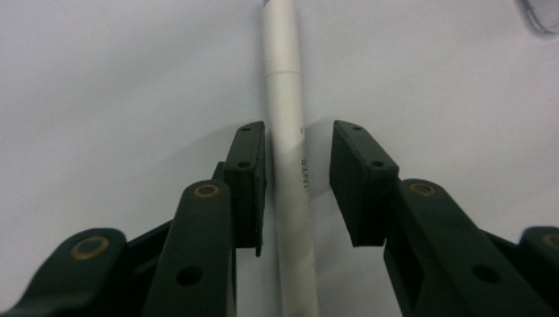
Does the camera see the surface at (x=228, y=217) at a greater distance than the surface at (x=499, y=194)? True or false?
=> false
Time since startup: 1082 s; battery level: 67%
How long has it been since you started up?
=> It has been 1082 s since startup.
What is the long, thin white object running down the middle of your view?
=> It looks like a white pen with some small dark lettering on its side.
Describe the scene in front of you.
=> Your two black gripper fingers are open on either side of a slim white pen. The pen lies on a plain, pale surface, running from the top of the view to the bottom. Part of a shiny, rounded object shows in the top right corner.
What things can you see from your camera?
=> I can see a white pen, my two black gripper fingers, a pale surface and part of a shiny object in the top right corner.
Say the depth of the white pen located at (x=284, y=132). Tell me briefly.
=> 10.3 cm.
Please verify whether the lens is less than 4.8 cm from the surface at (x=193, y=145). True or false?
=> false
